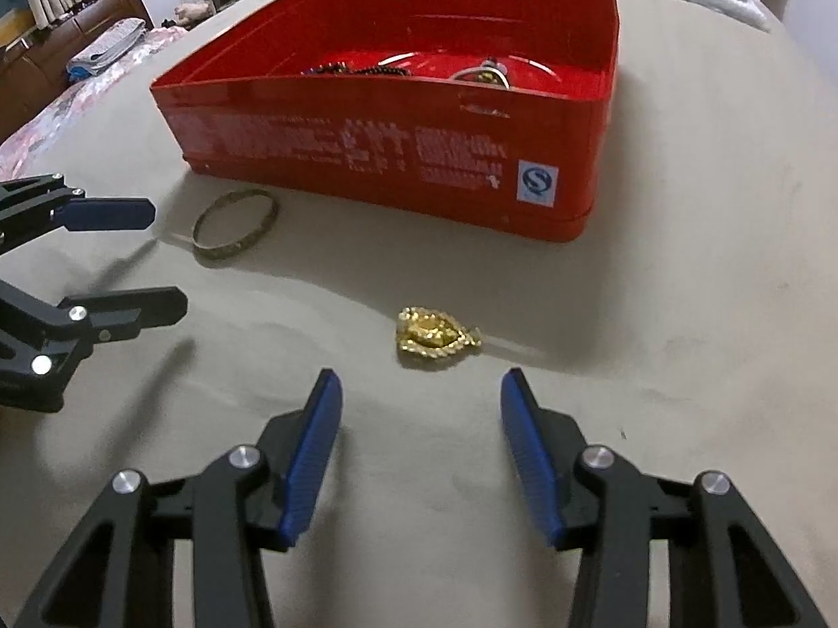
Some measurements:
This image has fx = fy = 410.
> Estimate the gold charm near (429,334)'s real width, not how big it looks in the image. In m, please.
That'd be about 0.018 meters.
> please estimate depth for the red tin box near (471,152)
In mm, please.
It's about 148 millimeters away.
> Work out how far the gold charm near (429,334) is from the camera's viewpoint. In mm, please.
I'd estimate 142 millimeters.
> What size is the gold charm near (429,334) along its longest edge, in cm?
About 2.9 centimeters, I think.
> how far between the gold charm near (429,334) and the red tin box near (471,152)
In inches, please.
Roughly 2.7 inches.
